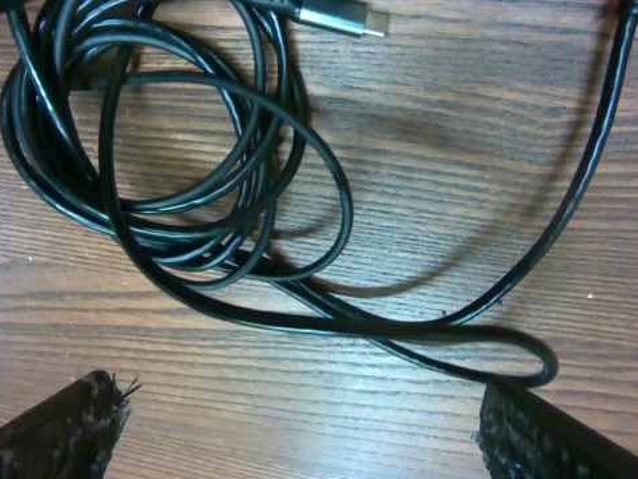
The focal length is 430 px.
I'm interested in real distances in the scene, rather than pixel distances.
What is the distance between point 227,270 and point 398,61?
0.108m

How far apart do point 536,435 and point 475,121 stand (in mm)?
104

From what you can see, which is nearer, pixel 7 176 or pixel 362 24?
pixel 362 24

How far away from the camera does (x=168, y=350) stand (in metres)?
0.227

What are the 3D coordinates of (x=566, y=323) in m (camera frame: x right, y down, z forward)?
(0.099, 0.034, 0.174)

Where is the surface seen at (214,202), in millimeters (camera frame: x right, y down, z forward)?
(-44, -15, 180)

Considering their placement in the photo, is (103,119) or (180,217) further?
(180,217)

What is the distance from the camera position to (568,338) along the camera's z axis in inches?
6.94

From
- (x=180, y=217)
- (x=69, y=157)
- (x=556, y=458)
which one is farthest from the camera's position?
(x=180, y=217)

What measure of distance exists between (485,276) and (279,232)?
0.085 m

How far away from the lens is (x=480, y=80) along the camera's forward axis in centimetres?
14.1

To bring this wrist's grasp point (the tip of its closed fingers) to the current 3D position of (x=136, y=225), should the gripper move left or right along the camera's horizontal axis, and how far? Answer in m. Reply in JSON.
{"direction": "left", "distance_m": 0.070}

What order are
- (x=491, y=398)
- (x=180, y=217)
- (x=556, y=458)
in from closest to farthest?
(x=556, y=458) → (x=491, y=398) → (x=180, y=217)

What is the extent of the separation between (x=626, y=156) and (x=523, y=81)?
0.043m

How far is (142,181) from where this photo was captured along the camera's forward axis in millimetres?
184

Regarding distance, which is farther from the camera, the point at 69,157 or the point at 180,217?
the point at 180,217

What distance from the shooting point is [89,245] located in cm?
20.6

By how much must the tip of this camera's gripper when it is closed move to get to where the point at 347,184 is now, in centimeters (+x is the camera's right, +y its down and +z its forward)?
(1.3, -5.5, 6.6)

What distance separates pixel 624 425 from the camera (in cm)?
18.9

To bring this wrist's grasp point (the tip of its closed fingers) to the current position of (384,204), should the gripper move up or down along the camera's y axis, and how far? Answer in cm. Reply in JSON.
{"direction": "up", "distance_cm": 4.8}

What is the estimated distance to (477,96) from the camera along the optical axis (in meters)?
0.144

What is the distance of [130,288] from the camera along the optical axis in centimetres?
21.3

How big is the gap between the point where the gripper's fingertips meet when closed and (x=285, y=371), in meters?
0.127

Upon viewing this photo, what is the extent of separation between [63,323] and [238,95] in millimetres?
171

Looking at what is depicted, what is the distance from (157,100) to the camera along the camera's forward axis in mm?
166

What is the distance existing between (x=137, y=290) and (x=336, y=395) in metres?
0.113

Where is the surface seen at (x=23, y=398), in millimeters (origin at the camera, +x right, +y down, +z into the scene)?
(-195, 105, 277)
